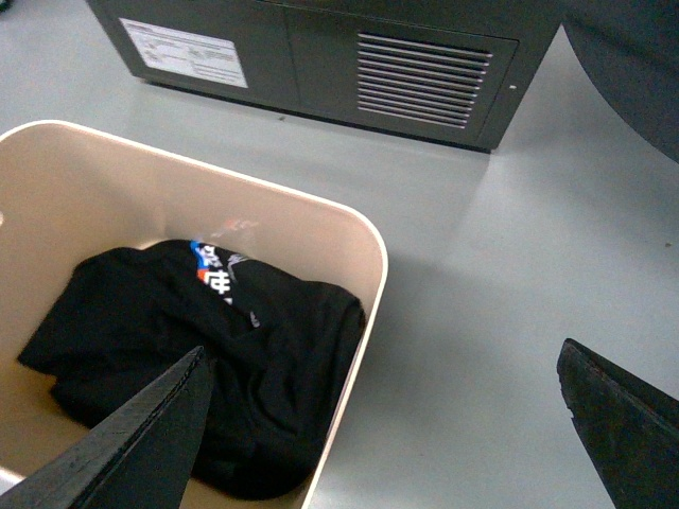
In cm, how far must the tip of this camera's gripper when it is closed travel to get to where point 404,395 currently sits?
42.2

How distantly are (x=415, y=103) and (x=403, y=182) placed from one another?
0.109 meters

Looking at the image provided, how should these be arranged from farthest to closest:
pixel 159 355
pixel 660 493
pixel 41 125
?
pixel 159 355, pixel 41 125, pixel 660 493

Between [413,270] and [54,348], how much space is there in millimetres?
418

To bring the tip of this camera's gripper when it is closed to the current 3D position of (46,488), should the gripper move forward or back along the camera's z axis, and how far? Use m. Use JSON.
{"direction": "back", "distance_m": 0.040}

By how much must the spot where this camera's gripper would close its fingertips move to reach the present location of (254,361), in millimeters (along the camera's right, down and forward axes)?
(-101, 88, 357)

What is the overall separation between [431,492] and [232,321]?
0.288 m

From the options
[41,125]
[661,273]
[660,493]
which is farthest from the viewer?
[661,273]

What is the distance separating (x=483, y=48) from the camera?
446 millimetres

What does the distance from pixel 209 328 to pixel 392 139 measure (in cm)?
37.5

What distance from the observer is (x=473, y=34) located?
1.432ft

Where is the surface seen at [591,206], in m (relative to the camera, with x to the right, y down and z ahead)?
(0.350, -0.074, 0.582)

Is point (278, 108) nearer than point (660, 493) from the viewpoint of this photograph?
No

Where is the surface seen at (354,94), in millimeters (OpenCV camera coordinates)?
(20, -219, 560)

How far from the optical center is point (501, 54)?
1.474ft

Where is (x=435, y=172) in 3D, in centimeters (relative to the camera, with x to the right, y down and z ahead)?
(13.8, -12.6, 60.8)

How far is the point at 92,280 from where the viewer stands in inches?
18.67

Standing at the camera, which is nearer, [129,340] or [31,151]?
[31,151]

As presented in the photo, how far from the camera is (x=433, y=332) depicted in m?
0.522

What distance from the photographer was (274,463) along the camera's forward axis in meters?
0.414

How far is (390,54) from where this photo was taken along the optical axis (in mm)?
486

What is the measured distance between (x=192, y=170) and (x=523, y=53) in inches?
14.08

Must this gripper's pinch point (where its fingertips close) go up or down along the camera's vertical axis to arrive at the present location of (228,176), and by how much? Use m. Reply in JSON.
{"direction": "up", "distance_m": 0.088}

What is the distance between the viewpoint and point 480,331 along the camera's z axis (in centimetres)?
52.2

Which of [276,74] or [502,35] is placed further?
[276,74]

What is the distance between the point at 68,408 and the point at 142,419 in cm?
45.5

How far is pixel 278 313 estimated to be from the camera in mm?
458
